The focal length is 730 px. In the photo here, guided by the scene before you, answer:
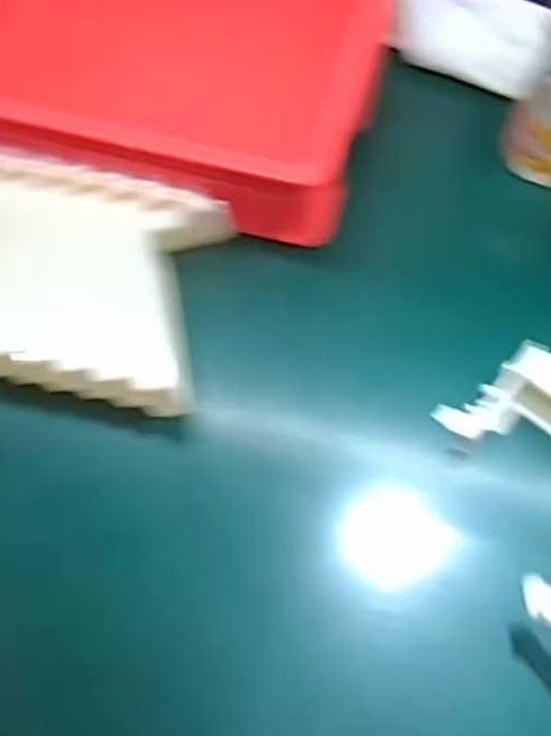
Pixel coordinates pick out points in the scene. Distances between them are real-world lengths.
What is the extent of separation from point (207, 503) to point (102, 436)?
95mm

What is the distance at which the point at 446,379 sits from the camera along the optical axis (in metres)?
0.581

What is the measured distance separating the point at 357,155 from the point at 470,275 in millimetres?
131

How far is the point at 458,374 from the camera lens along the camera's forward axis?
578 mm

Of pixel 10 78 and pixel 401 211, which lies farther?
pixel 401 211

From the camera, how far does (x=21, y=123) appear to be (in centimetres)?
51.5

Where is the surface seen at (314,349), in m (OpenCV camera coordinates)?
(0.033, -0.015, 0.594)

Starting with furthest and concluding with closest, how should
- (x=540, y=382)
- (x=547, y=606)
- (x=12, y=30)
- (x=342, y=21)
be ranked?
(x=12, y=30)
(x=342, y=21)
(x=540, y=382)
(x=547, y=606)

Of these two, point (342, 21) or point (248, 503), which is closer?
point (342, 21)

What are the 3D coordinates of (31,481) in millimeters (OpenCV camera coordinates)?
(-166, 78, 521)

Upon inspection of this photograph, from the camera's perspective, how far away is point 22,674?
1.639ft

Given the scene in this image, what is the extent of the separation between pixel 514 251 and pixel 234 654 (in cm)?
37.6

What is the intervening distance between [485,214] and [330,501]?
0.260 meters

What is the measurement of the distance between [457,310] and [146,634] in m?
0.341

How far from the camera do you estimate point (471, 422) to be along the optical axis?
45.2 centimetres

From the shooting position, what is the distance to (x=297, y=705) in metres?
0.546

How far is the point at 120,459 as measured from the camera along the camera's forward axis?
0.554 m

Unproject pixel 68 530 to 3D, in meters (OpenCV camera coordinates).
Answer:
(-0.145, 0.115, 0.533)

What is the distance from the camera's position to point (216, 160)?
0.490m

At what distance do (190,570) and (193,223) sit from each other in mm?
261

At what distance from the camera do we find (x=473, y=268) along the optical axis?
564 millimetres

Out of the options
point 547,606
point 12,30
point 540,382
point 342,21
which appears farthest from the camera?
point 12,30

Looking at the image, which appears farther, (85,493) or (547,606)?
(85,493)
